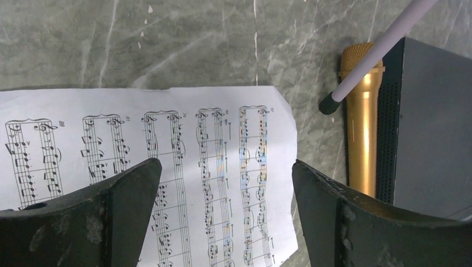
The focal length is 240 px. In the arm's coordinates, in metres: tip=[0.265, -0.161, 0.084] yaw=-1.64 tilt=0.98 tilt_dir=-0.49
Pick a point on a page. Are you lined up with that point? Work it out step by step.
Page: at (217, 132)
Where the gripper would land if it went straight down: (185, 152)
Gap right in the picture ≈ 0.030 m
Gap up in the picture ≈ 0.018 m
Picture right, in the arm's axes = (cos(yaw), sin(yaw)) = (cos(-1.64), sin(-1.64)) = (-0.069, -0.998)
Picture up, in the arm's axes = (-sin(yaw), cos(yaw)) = (0.998, -0.069)
Move = gap right * picture right + gap up * picture up = 0.030 * (-0.069, -0.998) + 0.018 * (0.998, -0.069) = (0.016, -0.031) m
Target = tip + move = (0.265, -0.161) + (0.016, -0.031) = (0.281, -0.192) m
Distance to move = sqrt(0.016^2 + (-0.031)^2) = 0.035 m
Lined up (within 0.02 m)? 0.035 >= 0.02, so no
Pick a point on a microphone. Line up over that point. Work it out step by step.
Microphone: at (361, 98)
Where the gripper would land if it went straight down: (185, 152)
Gap right in the picture ≈ 0.201 m
Gap up in the picture ≈ 0.059 m
Picture right, in the arm's axes = (cos(yaw), sin(yaw)) = (cos(-1.64), sin(-1.64)) = (-0.069, -0.998)
Picture up, in the arm's axes = (-sin(yaw), cos(yaw)) = (0.998, -0.069)
Move = gap right * picture right + gap up * picture up = 0.201 * (-0.069, -0.998) + 0.059 * (0.998, -0.069) = (0.045, -0.205) m
Target = tip + move = (0.265, -0.161) + (0.045, -0.205) = (0.310, -0.366) m
Distance to move = sqrt(0.045^2 + (-0.205)^2) = 0.210 m
Already lined up (within 0.02 m)? 0.210 >= 0.02, so no
